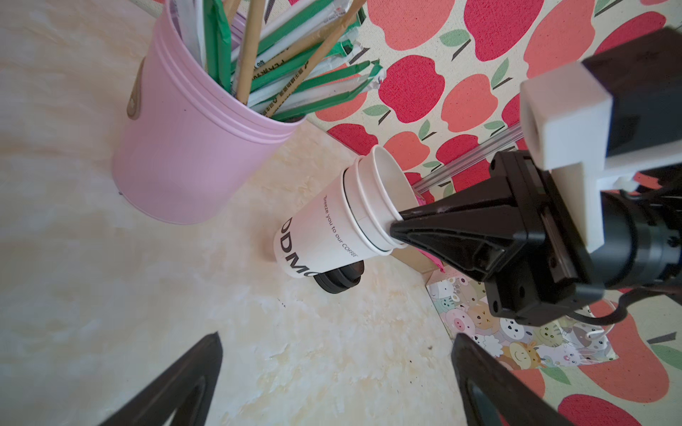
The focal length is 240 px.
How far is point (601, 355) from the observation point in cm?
42.6

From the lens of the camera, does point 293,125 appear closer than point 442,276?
Yes

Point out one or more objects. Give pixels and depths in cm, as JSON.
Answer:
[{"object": "stacked white cups", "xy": [333, 236], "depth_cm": 21.2}, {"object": "black lid", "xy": [338, 283], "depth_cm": 34.1}]

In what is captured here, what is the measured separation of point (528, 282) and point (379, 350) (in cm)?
28.8

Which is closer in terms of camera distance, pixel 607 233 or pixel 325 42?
pixel 607 233

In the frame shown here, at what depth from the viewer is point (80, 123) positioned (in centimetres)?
21.4

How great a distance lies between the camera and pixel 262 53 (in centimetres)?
19.1

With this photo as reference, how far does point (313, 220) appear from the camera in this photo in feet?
0.735

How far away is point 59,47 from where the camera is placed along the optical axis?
227 mm

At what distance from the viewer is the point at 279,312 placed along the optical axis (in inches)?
10.98

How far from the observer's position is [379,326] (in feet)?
1.320

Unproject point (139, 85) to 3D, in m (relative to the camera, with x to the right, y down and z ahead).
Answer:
(-0.132, -0.078, 0.161)

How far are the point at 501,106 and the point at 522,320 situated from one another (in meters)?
0.693

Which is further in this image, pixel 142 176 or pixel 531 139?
pixel 142 176

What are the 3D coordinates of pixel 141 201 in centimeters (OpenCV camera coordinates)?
(-17.2, -0.6, 21.1)

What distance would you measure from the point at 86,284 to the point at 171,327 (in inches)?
2.61

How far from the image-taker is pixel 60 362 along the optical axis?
15.3 centimetres

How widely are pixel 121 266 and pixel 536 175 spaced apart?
317 mm
